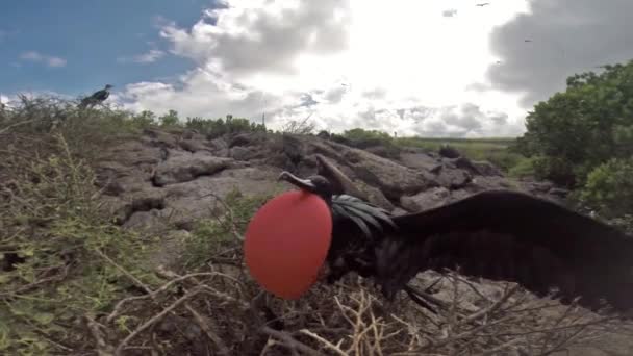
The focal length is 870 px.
The camera's distance to the green shrub at column 222, row 229 comes out to 3.3 metres.
The Euclidean distance from the point at column 332, row 288 to the green shrub at column 222, row 229 measures 0.5 metres.
Between the point at column 332, row 288 and the point at column 297, row 237, the nearer to the camera turns out to be the point at column 297, row 237.
